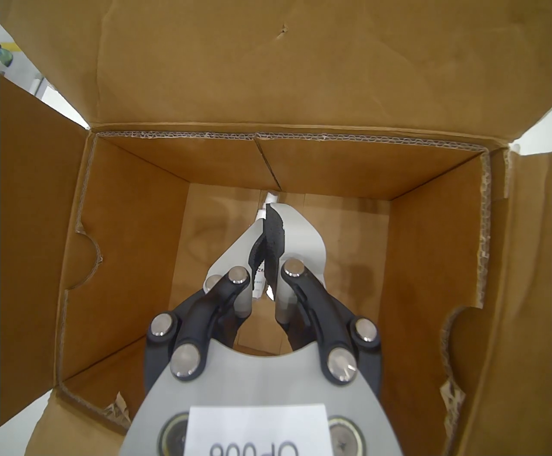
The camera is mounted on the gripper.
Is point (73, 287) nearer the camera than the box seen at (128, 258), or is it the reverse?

point (73, 287)

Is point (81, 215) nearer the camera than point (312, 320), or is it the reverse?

point (312, 320)

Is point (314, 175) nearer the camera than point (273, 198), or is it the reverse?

point (314, 175)

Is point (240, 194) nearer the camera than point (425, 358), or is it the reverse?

point (425, 358)

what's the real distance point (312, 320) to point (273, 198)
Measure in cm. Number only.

22.2

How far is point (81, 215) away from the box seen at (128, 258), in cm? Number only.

7.2

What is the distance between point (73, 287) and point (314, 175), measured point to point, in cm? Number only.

24.9

